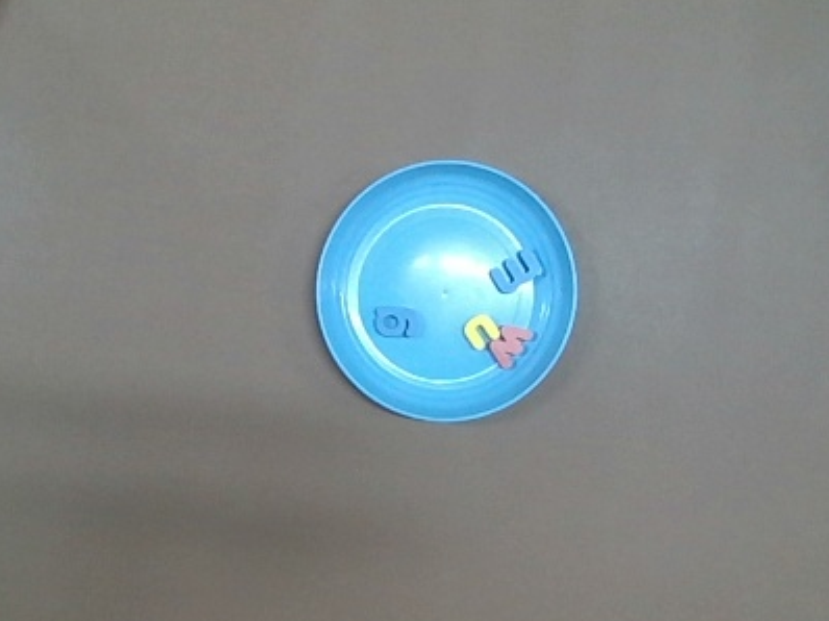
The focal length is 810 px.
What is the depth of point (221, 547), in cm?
65.9
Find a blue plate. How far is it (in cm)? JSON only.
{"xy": [448, 265], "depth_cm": 62.7}
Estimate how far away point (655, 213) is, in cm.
62.5
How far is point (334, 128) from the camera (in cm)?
62.6
